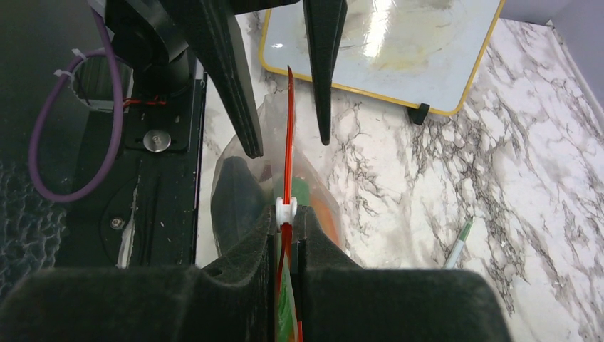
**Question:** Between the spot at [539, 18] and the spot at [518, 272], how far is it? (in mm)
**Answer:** About 616mm.

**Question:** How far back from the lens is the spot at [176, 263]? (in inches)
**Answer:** About 12.4in.

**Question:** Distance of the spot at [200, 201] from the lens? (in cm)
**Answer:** About 34.7cm.

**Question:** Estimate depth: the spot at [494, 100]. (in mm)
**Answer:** About 526mm.

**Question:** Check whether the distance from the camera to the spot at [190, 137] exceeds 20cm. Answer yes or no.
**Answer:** Yes.

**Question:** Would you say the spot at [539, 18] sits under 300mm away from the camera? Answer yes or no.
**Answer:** No.

